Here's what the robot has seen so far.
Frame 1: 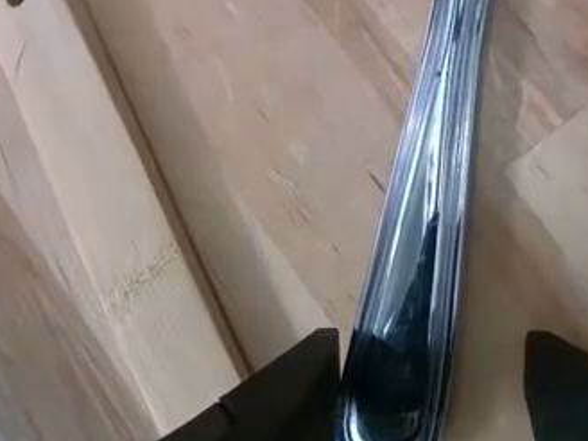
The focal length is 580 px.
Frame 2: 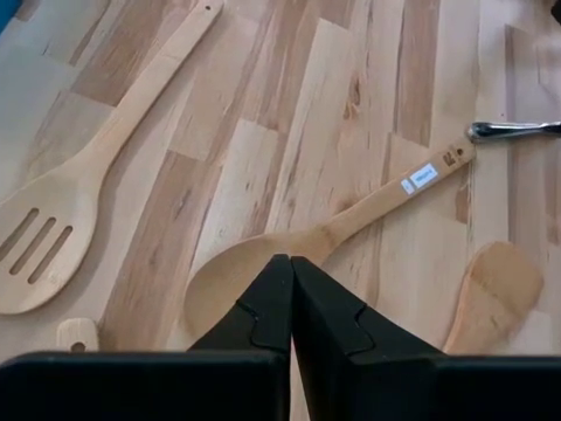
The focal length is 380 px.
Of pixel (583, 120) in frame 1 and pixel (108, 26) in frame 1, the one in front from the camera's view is pixel (583, 120) in frame 1.
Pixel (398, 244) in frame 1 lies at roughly 8.6 cm from the camera.
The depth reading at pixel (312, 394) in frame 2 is 7.9 cm.
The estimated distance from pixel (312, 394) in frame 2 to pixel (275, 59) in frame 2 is 31.6 cm.
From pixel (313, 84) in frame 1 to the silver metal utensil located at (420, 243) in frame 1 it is 2.9 cm.
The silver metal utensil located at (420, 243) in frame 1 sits 8.4 cm from the camera.
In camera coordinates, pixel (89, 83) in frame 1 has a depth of 10.0 cm.
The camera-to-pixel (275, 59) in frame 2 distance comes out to 34.2 cm.
